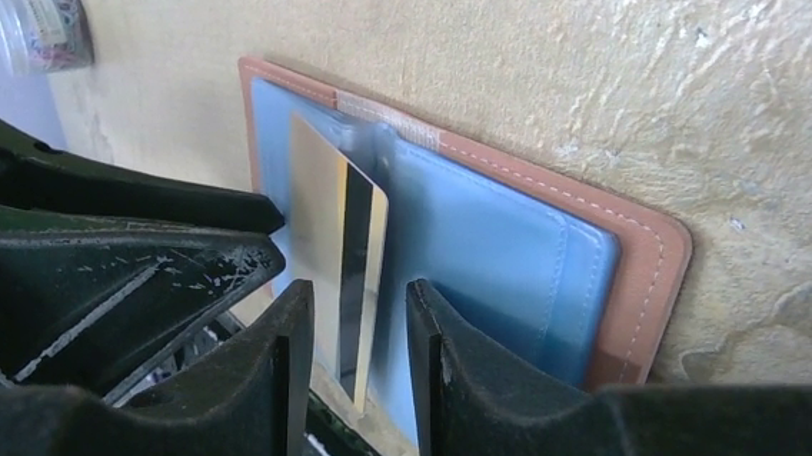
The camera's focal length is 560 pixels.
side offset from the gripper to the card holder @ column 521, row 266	right 34 millimeters
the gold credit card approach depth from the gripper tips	22 millimeters
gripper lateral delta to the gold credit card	left 7 millimeters
